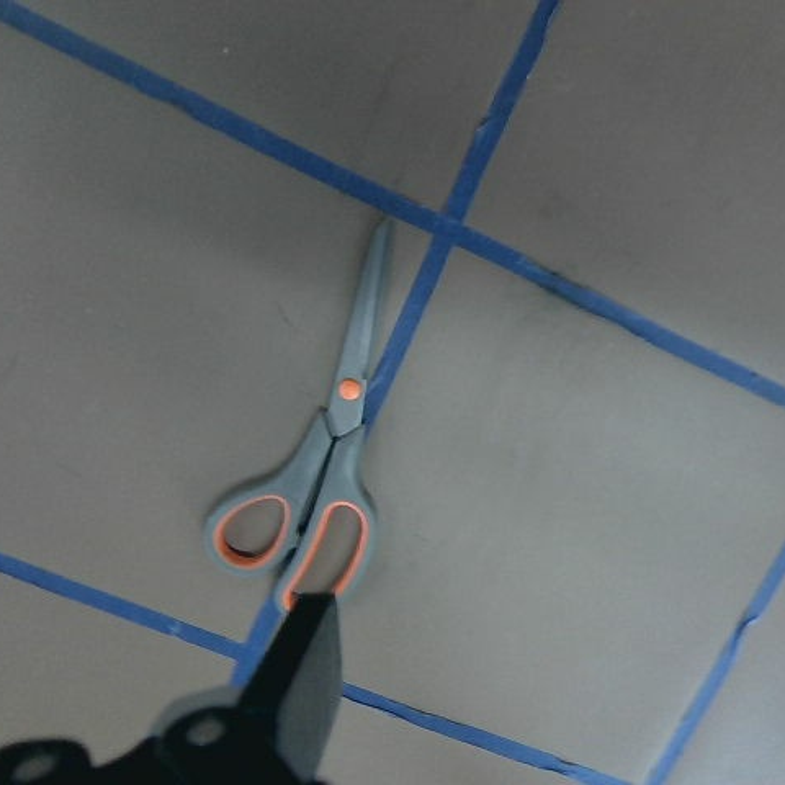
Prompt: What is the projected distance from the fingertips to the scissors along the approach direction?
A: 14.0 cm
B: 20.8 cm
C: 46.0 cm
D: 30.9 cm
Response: B

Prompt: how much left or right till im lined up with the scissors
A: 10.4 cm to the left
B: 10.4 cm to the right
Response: A

